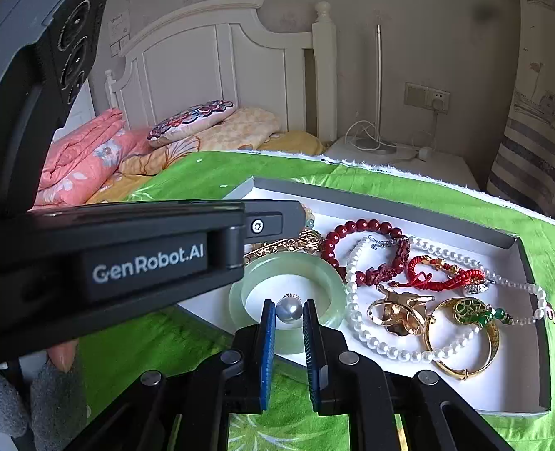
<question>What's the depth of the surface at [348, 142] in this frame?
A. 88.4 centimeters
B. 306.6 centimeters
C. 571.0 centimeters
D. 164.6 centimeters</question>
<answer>A.</answer>
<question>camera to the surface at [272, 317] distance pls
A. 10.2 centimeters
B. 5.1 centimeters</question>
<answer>A.</answer>
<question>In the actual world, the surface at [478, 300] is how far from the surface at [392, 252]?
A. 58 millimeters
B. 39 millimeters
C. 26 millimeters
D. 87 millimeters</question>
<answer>D.</answer>
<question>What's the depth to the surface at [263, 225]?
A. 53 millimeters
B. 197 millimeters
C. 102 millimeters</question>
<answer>C.</answer>
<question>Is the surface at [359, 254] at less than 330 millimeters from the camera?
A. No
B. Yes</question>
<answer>B.</answer>
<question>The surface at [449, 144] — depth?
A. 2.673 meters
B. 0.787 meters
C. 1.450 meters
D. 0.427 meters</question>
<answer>B.</answer>
